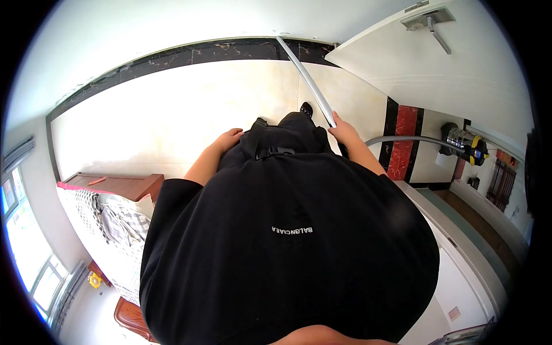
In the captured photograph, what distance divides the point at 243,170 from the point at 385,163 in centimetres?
157.7

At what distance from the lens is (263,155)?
1.245ft

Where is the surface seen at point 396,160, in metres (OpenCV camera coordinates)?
(1.195, -0.123, 1.355)

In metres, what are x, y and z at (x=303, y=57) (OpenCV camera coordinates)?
(0.238, -0.825, 1.044)

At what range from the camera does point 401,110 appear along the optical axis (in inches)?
46.31

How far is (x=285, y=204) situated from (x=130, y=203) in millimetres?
1257

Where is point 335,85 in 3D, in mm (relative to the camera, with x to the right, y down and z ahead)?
(472, -629, 1087)

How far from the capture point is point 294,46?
1.00 meters

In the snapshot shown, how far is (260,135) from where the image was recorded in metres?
0.41

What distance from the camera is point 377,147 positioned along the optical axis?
4.342 ft

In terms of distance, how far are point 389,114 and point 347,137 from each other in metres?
1.14

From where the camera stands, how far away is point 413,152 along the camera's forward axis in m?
1.35

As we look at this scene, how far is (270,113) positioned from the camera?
1212 mm

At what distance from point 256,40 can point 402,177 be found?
1827 mm

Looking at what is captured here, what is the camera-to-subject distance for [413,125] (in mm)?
1210

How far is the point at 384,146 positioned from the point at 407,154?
0.36 meters

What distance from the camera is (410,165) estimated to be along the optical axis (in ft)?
4.53

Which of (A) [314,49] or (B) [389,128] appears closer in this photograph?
(A) [314,49]

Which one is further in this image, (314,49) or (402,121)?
(402,121)

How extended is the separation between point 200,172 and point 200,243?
256 mm
